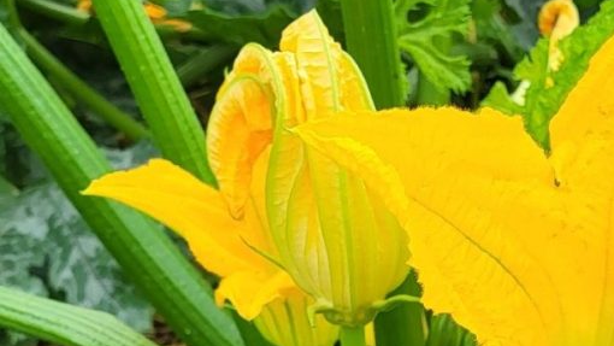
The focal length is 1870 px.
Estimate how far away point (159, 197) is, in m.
0.651
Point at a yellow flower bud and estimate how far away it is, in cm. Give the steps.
Position in the image: (302, 176)
Edges: (259, 46), (358, 323)
Apparent span = sqrt((358 - 259)^2 + (323 - 46)^2) = 294 px
Real span ≈ 10.0 cm
Depth = focal length * real span / apparent span = 1870 * 10.0 / 294 = 63.6 cm
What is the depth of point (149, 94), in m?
0.735
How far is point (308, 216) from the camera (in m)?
0.636
